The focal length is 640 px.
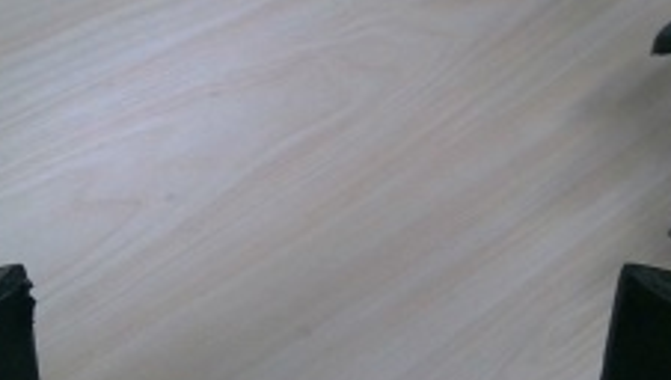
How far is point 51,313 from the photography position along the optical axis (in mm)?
242

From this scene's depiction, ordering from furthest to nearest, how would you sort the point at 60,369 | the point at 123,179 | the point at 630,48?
the point at 630,48, the point at 123,179, the point at 60,369

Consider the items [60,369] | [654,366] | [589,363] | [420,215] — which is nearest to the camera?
[654,366]

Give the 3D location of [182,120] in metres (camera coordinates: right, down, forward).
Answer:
(-0.067, -0.031, 0.279)

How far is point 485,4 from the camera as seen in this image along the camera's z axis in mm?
358

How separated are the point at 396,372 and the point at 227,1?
0.617ft

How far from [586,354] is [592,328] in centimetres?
1.4

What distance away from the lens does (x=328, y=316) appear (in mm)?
291

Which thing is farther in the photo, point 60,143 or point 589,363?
point 589,363

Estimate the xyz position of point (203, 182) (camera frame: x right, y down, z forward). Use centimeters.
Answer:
(-5.8, -0.3, 27.8)

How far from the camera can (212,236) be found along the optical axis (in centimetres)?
27.5

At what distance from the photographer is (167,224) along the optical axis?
0.268m

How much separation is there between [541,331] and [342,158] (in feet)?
0.448

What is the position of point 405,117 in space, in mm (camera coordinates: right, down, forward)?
(33, -35, 326)

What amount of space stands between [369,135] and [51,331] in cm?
17.0

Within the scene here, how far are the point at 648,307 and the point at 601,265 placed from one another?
28.8cm

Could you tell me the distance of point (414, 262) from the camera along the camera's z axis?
314 mm

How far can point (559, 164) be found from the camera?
1.183 feet

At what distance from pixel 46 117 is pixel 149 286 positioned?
0.082 m

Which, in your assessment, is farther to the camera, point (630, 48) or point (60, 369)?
point (630, 48)

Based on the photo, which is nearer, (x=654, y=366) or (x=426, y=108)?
(x=654, y=366)

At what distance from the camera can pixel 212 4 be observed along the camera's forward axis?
29.5cm

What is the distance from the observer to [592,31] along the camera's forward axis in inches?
15.19
